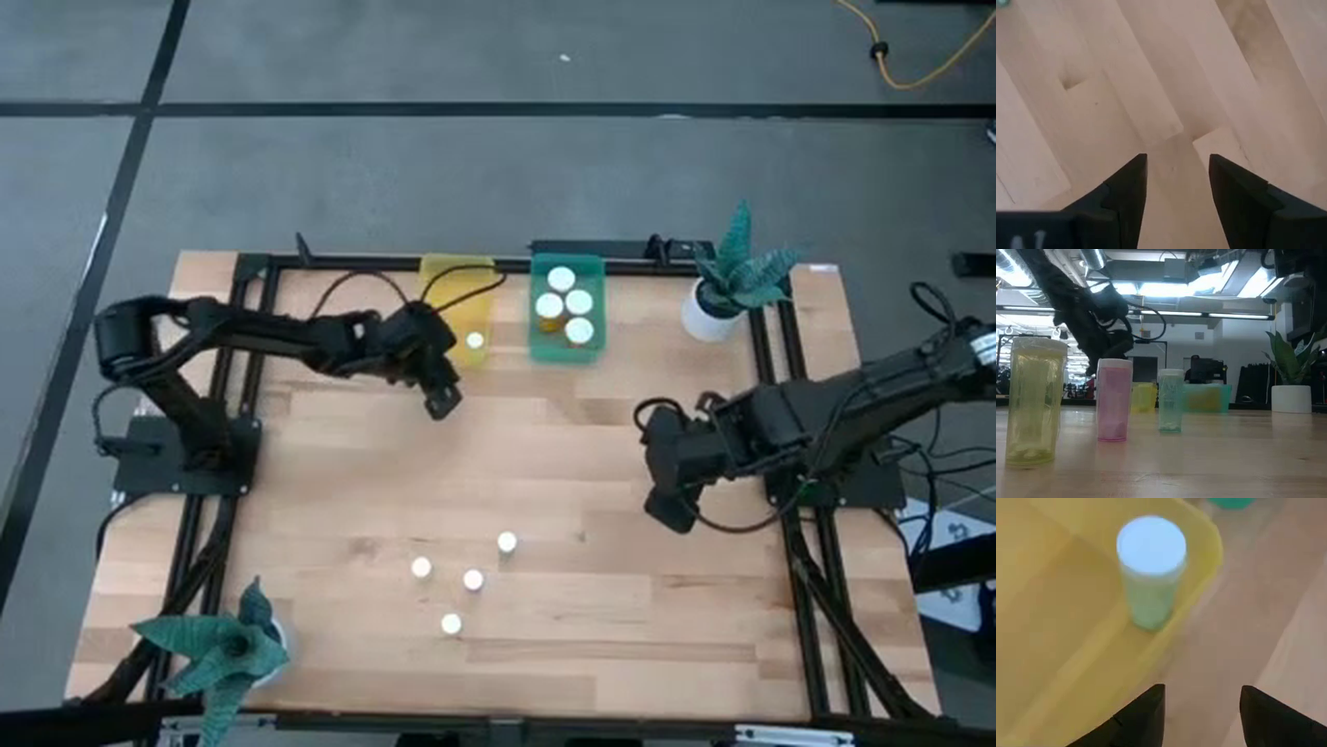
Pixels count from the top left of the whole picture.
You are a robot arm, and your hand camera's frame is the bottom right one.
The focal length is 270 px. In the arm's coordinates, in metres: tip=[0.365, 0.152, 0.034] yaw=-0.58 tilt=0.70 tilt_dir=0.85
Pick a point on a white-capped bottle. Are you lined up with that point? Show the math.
White-capped bottle: at (1150, 571)
Where the gripper would land if it went straight down: (1189, 711)
Gap right in the picture ≈ -0.023 m
Gap up in the picture ≈ 0.041 m
Picture right, in the arm's axes = (cos(yaw), sin(yaw)) = (cos(-0.58), sin(-0.58)) = (0.836, -0.548)
Picture up, in the arm's axes = (-sin(yaw), cos(yaw)) = (0.548, 0.836)
Move = gap right × picture right + gap up × picture up = -0.023 × (0.836, -0.548) + 0.041 × (0.548, 0.836) = (0.003, 0.047) m
Target = tip + move = (0.365, 0.152) + (0.003, 0.047) = (0.368, 0.199) m
Distance to move = √(0.003² + 0.047²) = 0.047 m
Lined up (within 0.02 m)? 0.047 ≥ 0.02, so no
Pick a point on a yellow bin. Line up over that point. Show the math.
Yellow bin: at (1009, 624)
Where the gripper would land if it went straight down: (1189, 711)
Gap right in the picture ≈ -0.098 m
Gap up in the picture ≈ 0.044 m
Picture right, in the arm's axes = (cos(yaw), sin(yaw)) = (cos(-0.58), sin(-0.58)) = (0.836, -0.548)
Picture up, in the arm's axes = (-sin(yaw), cos(yaw)) = (0.548, 0.836)
Move = gap right × picture right + gap up × picture up = -0.098 × (0.836, -0.548) + 0.044 × (0.548, 0.836) = (-0.058, 0.090) m
Target = tip + move = (0.365, 0.152) + (-0.058, 0.090) = (0.307, 0.242) m
Distance to move = √((-0.058)² + 0.090²) = 0.107 m
Lined up before moving (within 0.02 m)? 0.107 ≥ 0.02, so no
